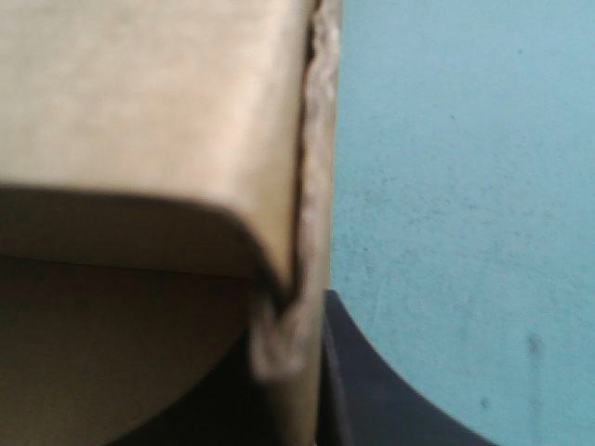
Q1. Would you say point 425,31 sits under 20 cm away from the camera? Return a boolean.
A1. false

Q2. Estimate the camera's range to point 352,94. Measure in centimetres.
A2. 31.8 cm

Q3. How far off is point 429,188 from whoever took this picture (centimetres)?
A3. 27.1 cm

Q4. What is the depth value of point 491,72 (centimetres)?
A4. 32.5 cm

